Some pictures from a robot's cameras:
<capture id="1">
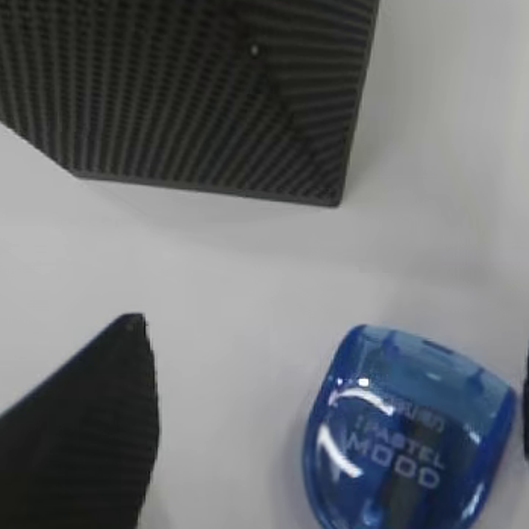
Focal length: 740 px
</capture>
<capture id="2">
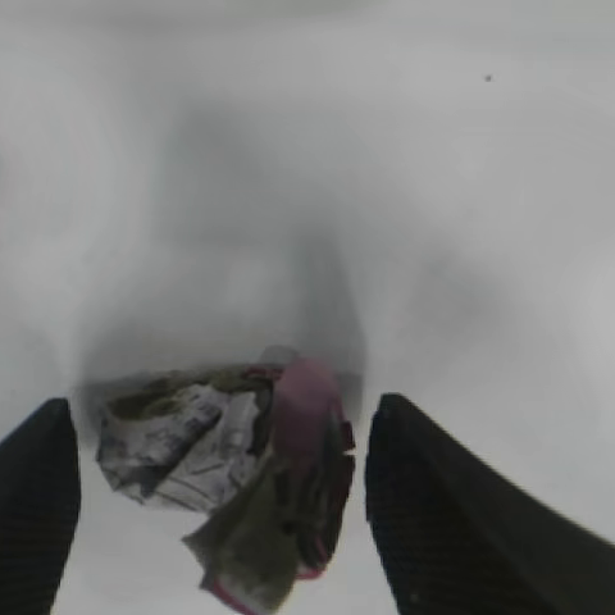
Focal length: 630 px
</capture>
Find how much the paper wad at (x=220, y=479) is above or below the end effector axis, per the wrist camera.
down by 0.4 inches
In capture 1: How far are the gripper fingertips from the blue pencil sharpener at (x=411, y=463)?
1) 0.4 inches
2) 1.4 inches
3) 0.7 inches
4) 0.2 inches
2
